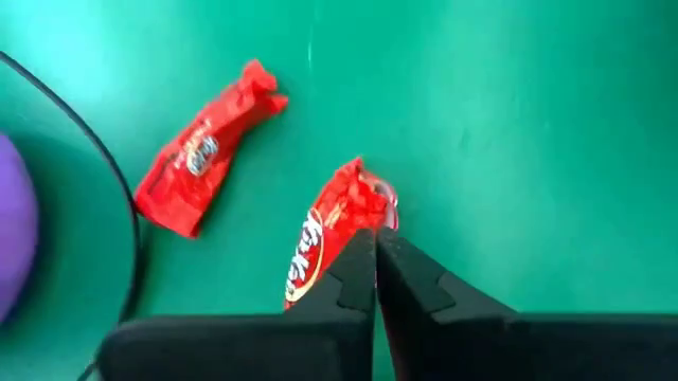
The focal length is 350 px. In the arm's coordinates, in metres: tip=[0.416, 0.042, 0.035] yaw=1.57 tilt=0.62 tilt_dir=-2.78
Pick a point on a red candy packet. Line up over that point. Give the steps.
Red candy packet: at (317, 229)
Going straight down, the gripper lands at: (384, 251)
Error right in the picture ~ -0.022 m
Error up in the picture ~ 0.008 m
Picture right, in the arm's axes = (cos(yaw), sin(yaw)) = (cos(1.57), sin(1.57)) = (0.001, 1.000)
Picture up, in the arm's axes = (-sin(yaw), cos(yaw)) = (-1.000, 0.001)
Move = error right * picture right + error up * picture up = -0.022 * (0.001, 1.000) + 0.008 * (-1.000, 0.001) = (-0.008, -0.022) m
Target = tip + move = (0.416, 0.042) + (-0.008, -0.022) = (0.408, 0.020) m
Distance to move = sqrt((-0.008)**2 + (-0.022)**2) = 0.023 m
Lined up before the move (within 0.02 m)? 0.023 >= 0.02, so no
